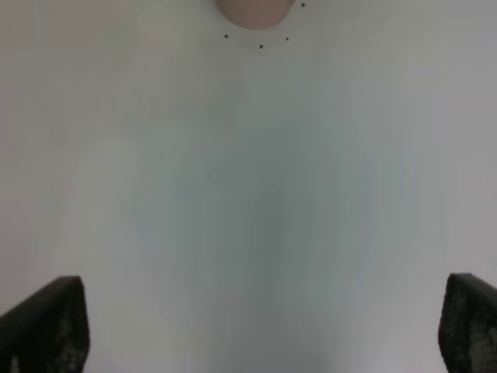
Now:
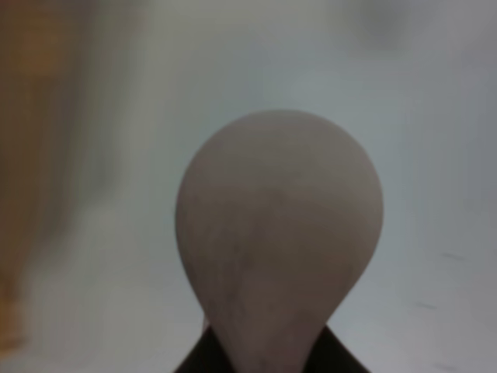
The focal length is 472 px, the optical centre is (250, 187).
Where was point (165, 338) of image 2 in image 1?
[16, 82]
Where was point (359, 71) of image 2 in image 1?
out of view
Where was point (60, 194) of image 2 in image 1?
out of view
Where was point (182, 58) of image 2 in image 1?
out of view
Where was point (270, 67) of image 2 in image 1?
out of view
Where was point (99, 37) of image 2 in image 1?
out of view
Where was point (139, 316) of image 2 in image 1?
out of view
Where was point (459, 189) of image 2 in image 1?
out of view
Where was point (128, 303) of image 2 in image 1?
out of view
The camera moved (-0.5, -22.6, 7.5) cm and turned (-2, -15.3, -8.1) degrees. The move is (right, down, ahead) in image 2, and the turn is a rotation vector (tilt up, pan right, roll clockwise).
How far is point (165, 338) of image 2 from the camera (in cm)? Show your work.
In image 1: (16, 82)
Lens distortion: small
Corrected for the turn = (16, 82) rotated by (2, 15.3, 8.1) degrees = (172, 53)
Disparity in y = 53 - 338 = -285 px
Pixels from centre = 53 - 187 = -134 px
Depth = (focal length · move down - pixels from centre · move ahead) / disparity = (472 · (-22.6) - (-134) · 7.5) / (-285) = (-10667.2 - (-1005)) / (-285) = -9662.2 / (-285) = 33.9 cm
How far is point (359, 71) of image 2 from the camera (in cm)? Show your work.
In image 1: out of view, so can't triangulate
Estimated depth ≈ 31.5 cm
